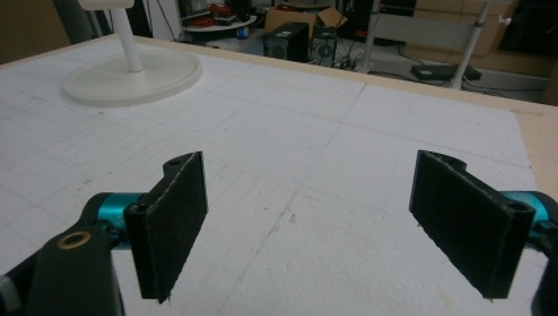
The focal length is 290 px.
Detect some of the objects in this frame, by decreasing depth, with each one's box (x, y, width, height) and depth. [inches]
cardboard box: [265, 7, 82, 31]; 99.6 in
black computer tower: [311, 25, 26, 42]; 68.1 in
white metal frame: [362, 0, 147, 90]; 66.5 in
black computer tower: [263, 22, 46, 41]; 65.8 in
white round-base stand: [63, 8, 140, 99]; 17.4 in

